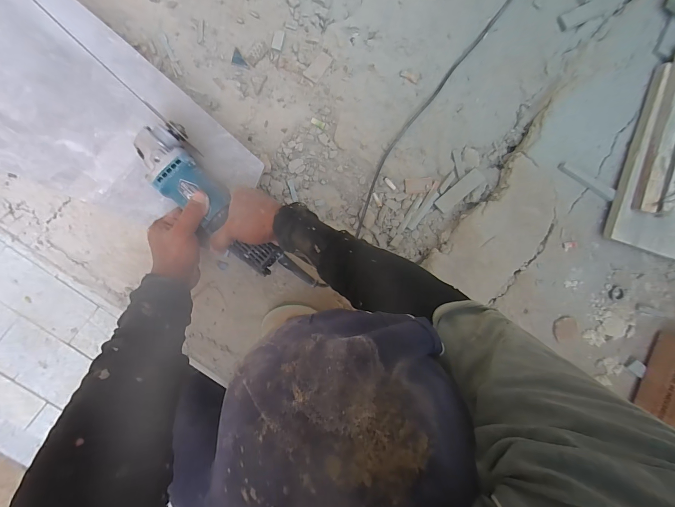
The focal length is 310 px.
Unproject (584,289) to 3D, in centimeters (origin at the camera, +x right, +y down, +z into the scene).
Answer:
(48.8, 7.1, 61.2)

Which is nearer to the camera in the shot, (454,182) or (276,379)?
(276,379)

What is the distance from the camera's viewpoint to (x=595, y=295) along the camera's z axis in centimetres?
61.8

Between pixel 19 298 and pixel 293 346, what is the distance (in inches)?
30.23

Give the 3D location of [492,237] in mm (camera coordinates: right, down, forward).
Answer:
(287, -30, 575)

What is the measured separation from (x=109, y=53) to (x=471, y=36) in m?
0.617

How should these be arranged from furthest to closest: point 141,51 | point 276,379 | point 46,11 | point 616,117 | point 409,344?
point 616,117, point 141,51, point 46,11, point 409,344, point 276,379

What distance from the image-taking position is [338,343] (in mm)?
163

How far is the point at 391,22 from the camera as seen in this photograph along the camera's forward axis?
581mm

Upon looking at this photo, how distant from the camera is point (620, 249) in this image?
60.6 centimetres

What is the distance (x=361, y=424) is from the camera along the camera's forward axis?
135 millimetres

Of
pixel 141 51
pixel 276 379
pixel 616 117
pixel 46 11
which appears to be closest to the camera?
pixel 276 379

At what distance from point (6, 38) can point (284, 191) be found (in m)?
0.431

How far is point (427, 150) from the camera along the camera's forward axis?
597 mm

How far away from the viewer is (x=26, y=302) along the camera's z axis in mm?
625

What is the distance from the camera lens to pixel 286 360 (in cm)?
15.8

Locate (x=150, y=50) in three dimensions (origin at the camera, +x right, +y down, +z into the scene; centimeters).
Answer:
(-31.8, -34.7, 52.9)

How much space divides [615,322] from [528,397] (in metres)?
0.620

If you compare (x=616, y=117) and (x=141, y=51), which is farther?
(x=616, y=117)

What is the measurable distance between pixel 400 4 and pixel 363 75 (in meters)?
0.149

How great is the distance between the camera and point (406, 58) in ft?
1.904

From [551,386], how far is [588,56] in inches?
27.23

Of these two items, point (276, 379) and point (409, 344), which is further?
point (409, 344)
